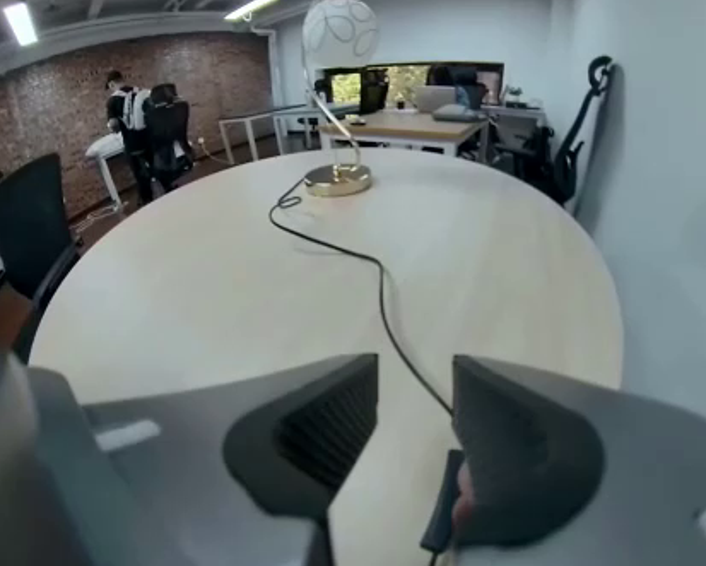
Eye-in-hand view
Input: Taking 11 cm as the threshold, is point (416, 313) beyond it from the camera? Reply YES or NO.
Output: YES
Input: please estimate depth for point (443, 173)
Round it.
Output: Approx. 55 cm
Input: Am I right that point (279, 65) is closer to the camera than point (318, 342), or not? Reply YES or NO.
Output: NO
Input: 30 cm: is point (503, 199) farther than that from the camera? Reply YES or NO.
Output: YES
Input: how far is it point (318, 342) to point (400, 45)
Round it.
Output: Approx. 448 cm
